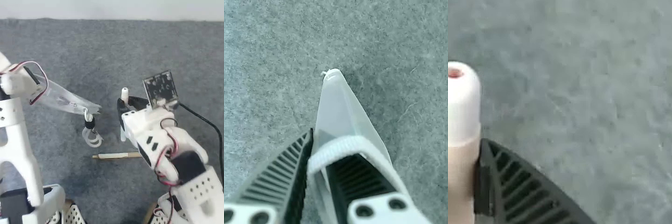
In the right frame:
distance from camera to the pen seen at (451, 104) in inches? Reply in plain English.

About 4.5 inches.

Need depth of the spot at pixel (507, 20) from the camera. [inches] Reply in plain English.

Somewhere near 14.6 inches.

Depth of the spot at pixel (627, 53) from the viewer in inches? Reply in plain English.

14.1 inches from the camera.

What's the z-distance of the spot at pixel (605, 188) from the camera in inches? Reply in plain English.

I'd estimate 11.9 inches.

Could you estimate how far the spot at pixel (519, 31) is from the camera in inches? Reply in plain English.

I'd estimate 14.4 inches.

